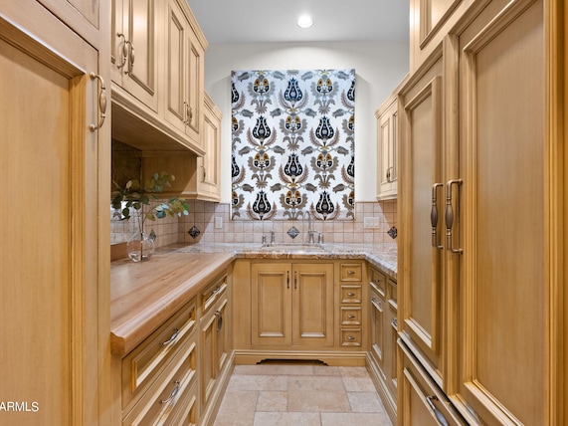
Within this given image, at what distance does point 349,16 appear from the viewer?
9.85 ft

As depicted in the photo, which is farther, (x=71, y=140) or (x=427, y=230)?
(x=427, y=230)

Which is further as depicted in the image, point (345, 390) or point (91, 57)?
point (345, 390)

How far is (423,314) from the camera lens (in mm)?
1116

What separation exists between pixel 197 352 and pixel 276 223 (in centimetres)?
186

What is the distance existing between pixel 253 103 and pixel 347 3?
119cm

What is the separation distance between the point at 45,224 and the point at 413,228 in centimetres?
109

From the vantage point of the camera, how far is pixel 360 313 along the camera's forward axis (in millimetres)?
2714

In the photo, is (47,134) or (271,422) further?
(271,422)

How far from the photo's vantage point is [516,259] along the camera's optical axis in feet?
2.17

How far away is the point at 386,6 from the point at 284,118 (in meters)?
1.28

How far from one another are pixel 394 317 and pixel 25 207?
192 centimetres

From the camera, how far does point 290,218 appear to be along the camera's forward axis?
336 centimetres

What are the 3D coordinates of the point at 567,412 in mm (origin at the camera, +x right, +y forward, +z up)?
(436, 518, -307)

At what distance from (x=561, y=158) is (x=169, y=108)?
162 centimetres

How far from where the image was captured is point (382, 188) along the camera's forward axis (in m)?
3.10

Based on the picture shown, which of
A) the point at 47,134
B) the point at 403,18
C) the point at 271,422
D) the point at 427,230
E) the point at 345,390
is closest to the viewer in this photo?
the point at 47,134

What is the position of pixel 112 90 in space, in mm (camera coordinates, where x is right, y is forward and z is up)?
(-579, 1149, 416)

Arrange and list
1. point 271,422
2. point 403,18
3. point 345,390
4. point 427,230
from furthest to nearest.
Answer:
1. point 403,18
2. point 345,390
3. point 271,422
4. point 427,230

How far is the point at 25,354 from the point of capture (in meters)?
0.53

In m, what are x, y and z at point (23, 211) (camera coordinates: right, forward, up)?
(-0.41, 0.53, 0.00)

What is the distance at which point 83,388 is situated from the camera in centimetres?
66

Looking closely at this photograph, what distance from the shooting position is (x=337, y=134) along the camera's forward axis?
3345 millimetres
